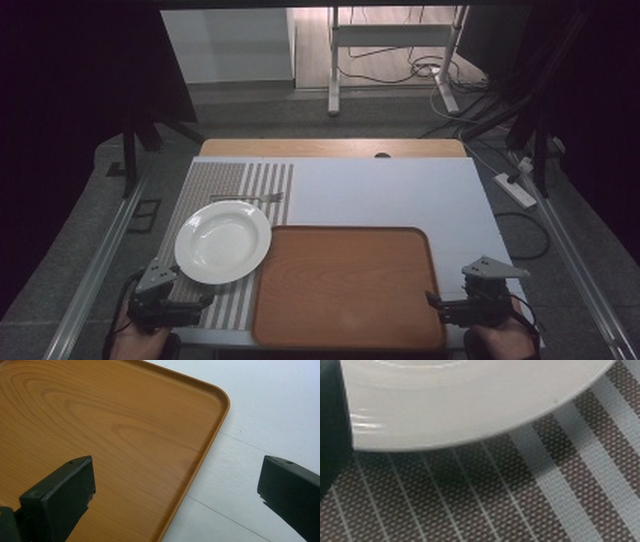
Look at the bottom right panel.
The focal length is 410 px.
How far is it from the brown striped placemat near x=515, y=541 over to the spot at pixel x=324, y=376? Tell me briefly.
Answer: Straight line: 11 centimeters.
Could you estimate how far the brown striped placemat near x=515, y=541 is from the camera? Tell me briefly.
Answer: That's 16 centimeters.
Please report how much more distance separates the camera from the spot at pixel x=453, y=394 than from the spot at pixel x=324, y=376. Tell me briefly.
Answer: That's about 8 centimeters.
